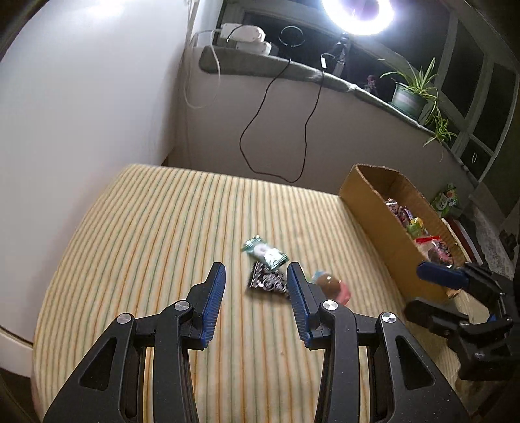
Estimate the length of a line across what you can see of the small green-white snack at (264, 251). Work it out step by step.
Real size ≈ 4.7 cm
Edge pixels: (247, 240), (283, 264)
Size in pixels = sqrt((283 - 247)^2 + (264 - 240)^2) = 43 px
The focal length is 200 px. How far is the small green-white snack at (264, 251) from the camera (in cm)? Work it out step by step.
Depth = focal length * real size / size in pixels = 200 * 4.7 / 43 = 21.9 cm
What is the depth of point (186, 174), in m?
0.269
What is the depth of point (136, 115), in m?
0.283
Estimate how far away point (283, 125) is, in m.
0.524
